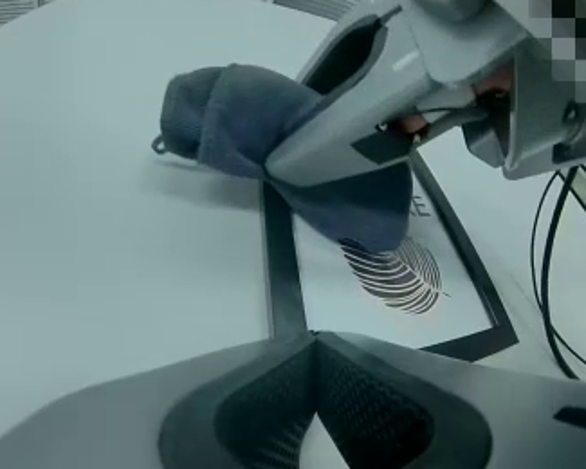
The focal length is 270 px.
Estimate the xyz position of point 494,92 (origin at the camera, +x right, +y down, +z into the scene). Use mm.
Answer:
(70, -48, 73)

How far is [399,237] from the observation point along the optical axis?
155 millimetres

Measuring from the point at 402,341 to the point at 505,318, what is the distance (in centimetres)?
9.1

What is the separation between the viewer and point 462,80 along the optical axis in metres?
0.056

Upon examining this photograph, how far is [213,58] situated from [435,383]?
32.7 cm

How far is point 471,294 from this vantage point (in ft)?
0.512

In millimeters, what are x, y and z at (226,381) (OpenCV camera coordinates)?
(-18, 40, 70)

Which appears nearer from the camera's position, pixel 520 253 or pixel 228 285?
pixel 228 285

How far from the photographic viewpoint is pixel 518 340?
0.481 ft

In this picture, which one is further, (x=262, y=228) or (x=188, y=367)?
(x=262, y=228)

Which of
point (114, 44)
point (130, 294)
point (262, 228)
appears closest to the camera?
point (130, 294)

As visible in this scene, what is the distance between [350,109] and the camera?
91mm

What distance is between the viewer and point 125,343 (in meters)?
0.101

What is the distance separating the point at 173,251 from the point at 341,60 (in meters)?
0.131

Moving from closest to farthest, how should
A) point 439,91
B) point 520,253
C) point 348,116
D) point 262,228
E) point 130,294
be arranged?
point 439,91 < point 348,116 < point 130,294 < point 262,228 < point 520,253

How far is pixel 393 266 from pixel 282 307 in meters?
0.072

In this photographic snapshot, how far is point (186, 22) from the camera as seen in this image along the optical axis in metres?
0.314

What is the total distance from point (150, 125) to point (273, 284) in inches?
5.63

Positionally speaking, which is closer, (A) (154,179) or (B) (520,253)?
(A) (154,179)

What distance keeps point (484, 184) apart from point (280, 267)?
0.254m

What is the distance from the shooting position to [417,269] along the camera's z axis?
0.157m

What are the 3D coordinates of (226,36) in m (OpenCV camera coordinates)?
(-0.094, -0.263, 0.308)

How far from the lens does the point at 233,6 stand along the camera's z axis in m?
0.423
